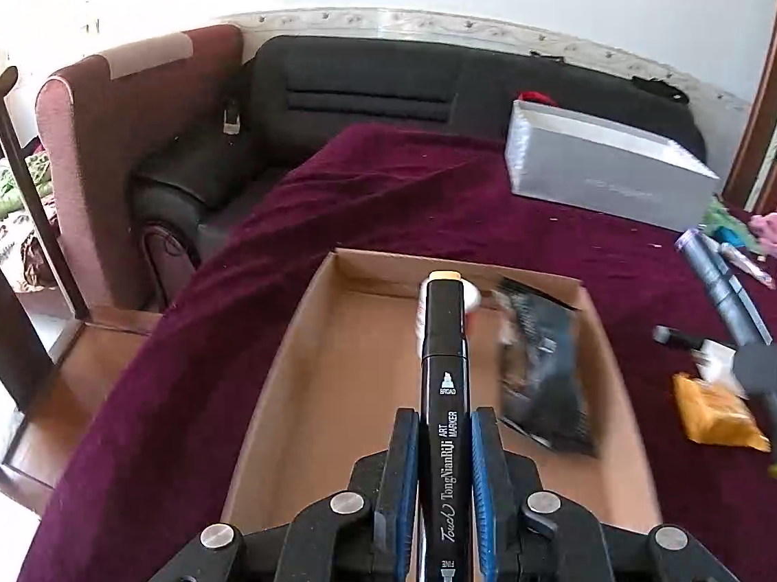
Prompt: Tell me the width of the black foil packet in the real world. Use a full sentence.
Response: To fit around the black foil packet, the fingers should spread 4.6 cm.

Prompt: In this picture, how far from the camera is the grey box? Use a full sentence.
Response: Measured from the camera, the grey box is 47.1 cm away.

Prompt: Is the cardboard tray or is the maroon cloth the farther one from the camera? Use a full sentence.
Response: As for the cardboard tray and the maroon cloth, the farther away is the cardboard tray.

